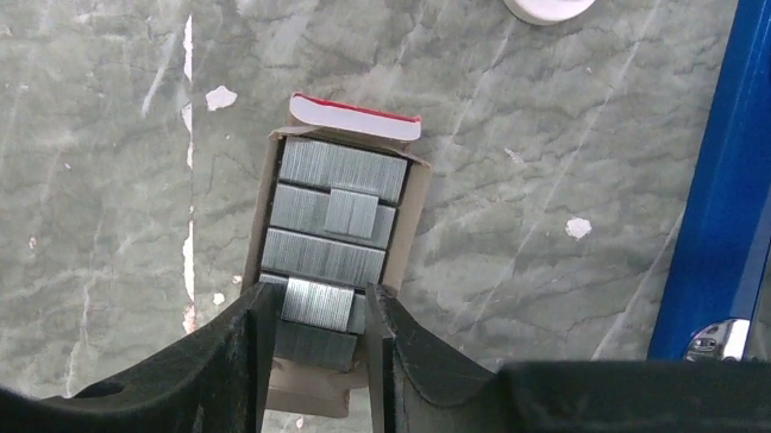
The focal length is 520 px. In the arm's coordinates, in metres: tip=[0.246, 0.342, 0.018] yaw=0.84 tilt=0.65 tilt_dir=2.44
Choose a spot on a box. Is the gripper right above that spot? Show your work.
Box: at (307, 389)
Going straight down, the gripper lands at: (320, 298)
Gap right in the image: about -0.004 m
Gap up in the image: about -0.029 m
Image right, in the arm's axes = (cos(yaw), sin(yaw)) = (cos(0.84), sin(0.84)) = (0.667, 0.745)
Image up, in the arm's axes = (-sin(yaw), cos(yaw)) = (-0.745, 0.667)
Move = gap right * image right + gap up * image up = -0.004 * (0.667, 0.745) + (-0.029) * (-0.745, 0.667) = (0.019, -0.022) m
New position = tip + move = (0.246, 0.342) + (0.019, -0.022) = (0.265, 0.320) m
Distance to move = sqrt(0.019^2 + (-0.022)^2) = 0.029 m
Lined up (within 0.02 m)? 0.029 >= 0.02, so no
